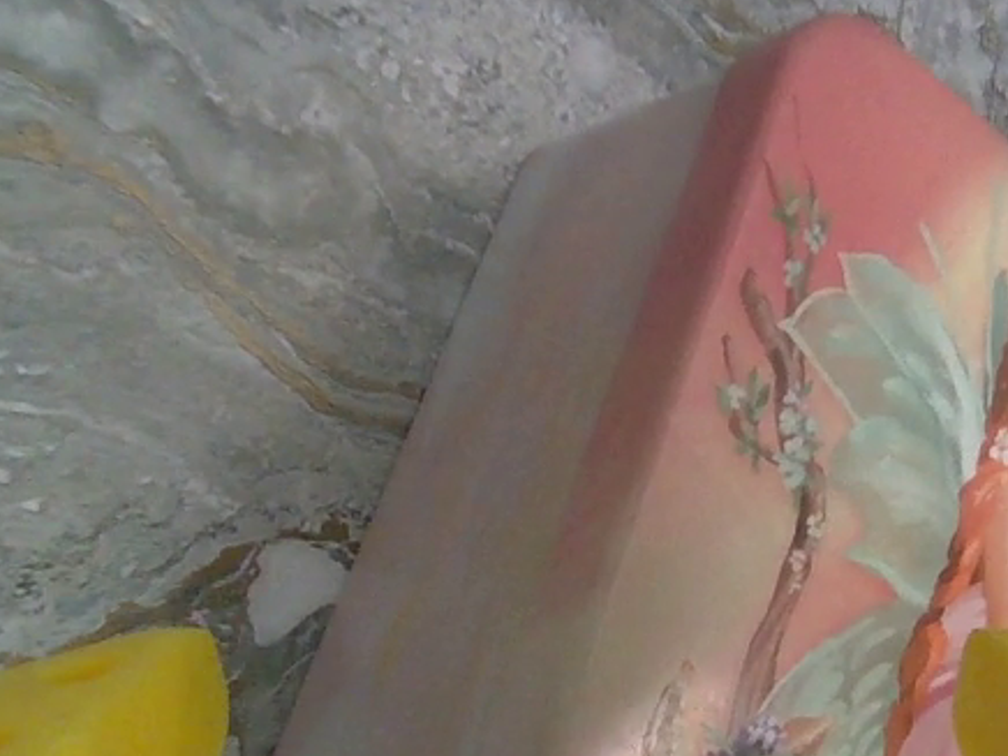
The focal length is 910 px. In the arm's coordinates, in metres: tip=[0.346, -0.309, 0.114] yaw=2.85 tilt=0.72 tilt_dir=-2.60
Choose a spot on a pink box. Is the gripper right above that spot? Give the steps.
Pink box: pixel (808, 396)
Spot straight below the gripper: (505, 636)
Gap right in the picture ≈ 0.039 m
Gap up in the picture ≈ 0.029 m
Picture right, in the arm's axes = (cos(yaw), sin(yaw)) = (cos(2.85), sin(2.85)) = (-0.958, 0.287)
Picture up, in the arm's axes = (-sin(yaw), cos(yaw)) = (-0.287, -0.958)
Move = gap right × picture right + gap up × picture up = 0.039 × (-0.958, 0.287) + 0.029 × (-0.287, -0.958) = (-0.046, -0.017) m
Target = tip + move = (0.346, -0.309) + (-0.046, -0.017) = (0.300, -0.326) m
Length of the move = √((-0.046)² + (-0.017)²) = 0.049 m
Lined up (within 0.02 m)? 0.049 ≥ 0.02, so no
